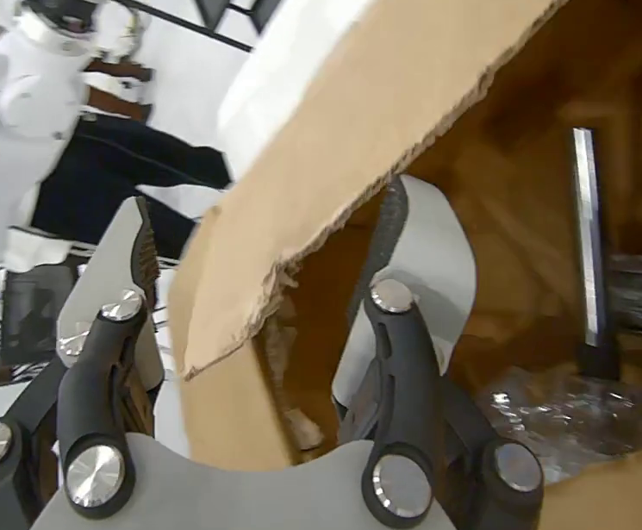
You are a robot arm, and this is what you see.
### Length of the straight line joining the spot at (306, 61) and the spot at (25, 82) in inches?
Somewhere around 11.8 inches.

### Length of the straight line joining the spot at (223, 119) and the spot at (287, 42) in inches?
Somewhere around 6.2 inches.

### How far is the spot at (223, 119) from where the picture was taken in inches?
The depth is 22.2 inches.

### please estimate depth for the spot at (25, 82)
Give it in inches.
I'd estimate 14.2 inches.

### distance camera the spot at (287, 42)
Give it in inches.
18.1 inches.

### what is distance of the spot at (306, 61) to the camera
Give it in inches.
Maybe 17.2 inches.

